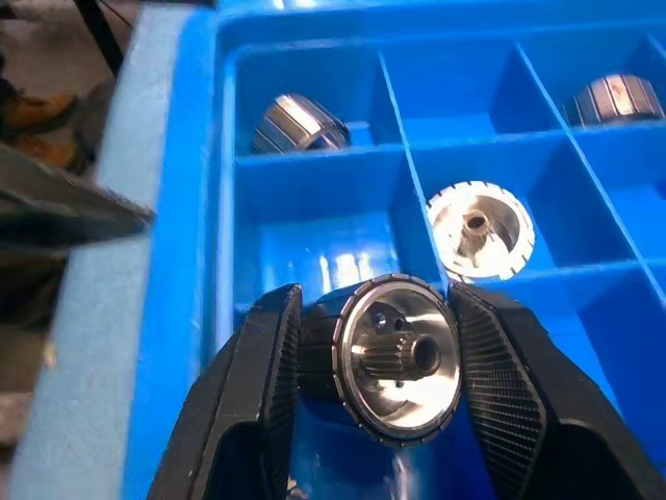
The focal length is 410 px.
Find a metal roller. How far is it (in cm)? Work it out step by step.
Position in the image: (380, 343)
Edges: (379, 277), (379, 441)
Size in pixels = 441 - 277 = 164 px
Actual size ≈ 3.4 cm
Depth = focal length × actual size / size in pixels = 410 × 3.4 / 164 = 8.5 cm
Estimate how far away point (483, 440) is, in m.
0.08
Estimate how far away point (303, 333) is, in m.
0.10
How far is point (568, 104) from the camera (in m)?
0.16
